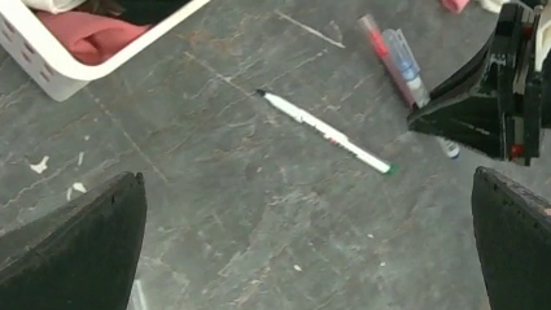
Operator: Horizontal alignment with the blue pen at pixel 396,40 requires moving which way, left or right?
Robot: right
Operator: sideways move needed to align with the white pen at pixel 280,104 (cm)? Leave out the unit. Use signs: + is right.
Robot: -2.2
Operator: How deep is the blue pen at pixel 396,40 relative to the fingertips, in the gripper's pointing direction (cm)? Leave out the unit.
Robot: 29.1
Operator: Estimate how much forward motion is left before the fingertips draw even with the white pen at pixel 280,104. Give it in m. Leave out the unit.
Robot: 0.192
